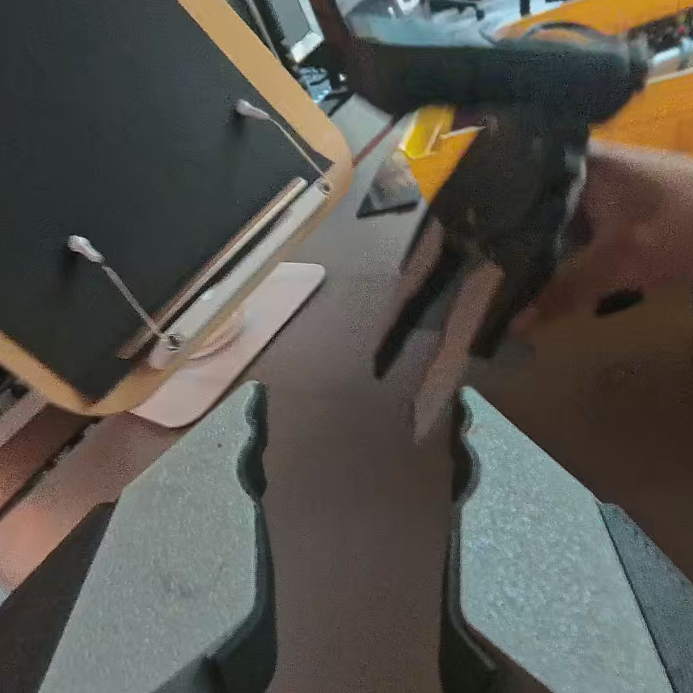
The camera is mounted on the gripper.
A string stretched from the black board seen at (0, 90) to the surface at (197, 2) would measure 180mm.
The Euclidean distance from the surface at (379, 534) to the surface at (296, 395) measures 160mm.
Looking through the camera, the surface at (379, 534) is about 300mm away.
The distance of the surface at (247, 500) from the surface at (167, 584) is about 20mm.
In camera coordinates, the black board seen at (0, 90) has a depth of 398mm.
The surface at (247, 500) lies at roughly 89mm from the camera.
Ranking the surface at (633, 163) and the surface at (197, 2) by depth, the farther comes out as the surface at (197, 2).
